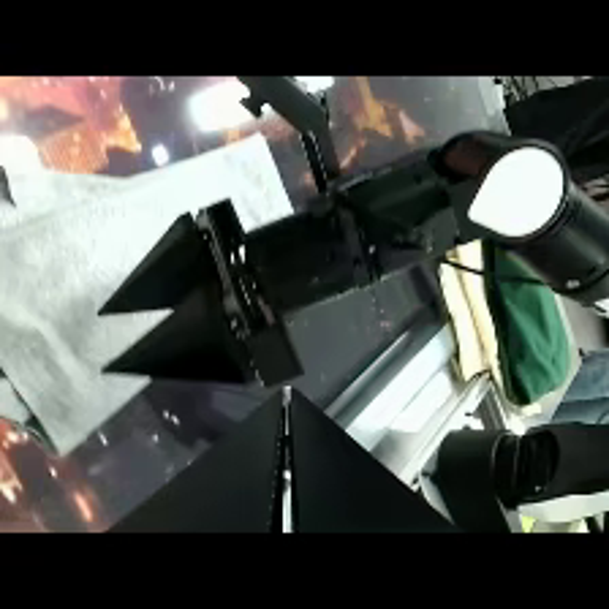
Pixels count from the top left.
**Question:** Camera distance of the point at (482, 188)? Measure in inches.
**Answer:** 13.3 inches

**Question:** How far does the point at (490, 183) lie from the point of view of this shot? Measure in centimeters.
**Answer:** 33.6 centimeters

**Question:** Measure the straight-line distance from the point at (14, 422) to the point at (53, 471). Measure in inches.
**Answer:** 1.8 inches

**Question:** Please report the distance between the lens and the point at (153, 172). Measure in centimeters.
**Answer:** 55.8 centimeters

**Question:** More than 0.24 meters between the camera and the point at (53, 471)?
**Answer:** Yes

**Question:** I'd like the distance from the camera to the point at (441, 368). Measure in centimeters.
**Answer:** 85.8 centimeters

